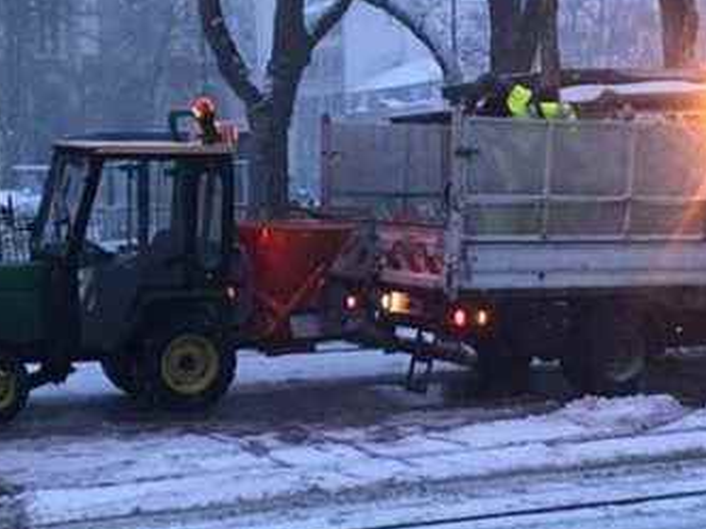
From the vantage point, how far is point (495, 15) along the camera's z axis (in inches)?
918

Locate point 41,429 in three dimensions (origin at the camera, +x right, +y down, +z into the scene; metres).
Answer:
(-2.31, 1.23, 11.76)

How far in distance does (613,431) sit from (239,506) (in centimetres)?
360

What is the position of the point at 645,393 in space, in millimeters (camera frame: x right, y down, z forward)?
(2526, 1116, 13771)

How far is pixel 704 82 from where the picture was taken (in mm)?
15566

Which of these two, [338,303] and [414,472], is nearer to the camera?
[414,472]

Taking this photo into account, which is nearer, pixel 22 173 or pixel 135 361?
pixel 135 361

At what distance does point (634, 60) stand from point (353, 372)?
6448 cm

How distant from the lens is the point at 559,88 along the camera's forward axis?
15986mm

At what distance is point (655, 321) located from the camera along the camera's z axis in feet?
45.7

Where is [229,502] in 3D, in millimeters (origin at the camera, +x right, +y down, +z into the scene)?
(-710, 1364, 9082)

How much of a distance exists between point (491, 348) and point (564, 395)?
0.80 metres

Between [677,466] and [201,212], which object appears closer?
[677,466]

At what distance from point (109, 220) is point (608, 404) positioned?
4.17 m

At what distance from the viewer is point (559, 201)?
13.0 m

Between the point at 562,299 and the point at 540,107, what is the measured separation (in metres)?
1.65

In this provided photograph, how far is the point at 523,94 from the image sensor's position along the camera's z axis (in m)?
13.5

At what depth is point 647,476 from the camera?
386 inches

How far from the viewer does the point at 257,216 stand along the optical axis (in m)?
15.7

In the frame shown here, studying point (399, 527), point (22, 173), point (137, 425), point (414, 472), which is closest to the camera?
point (399, 527)

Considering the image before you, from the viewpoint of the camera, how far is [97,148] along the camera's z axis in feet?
39.8

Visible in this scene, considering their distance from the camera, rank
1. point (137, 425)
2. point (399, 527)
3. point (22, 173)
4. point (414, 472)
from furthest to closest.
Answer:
point (22, 173) → point (137, 425) → point (414, 472) → point (399, 527)

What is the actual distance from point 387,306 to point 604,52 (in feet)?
223
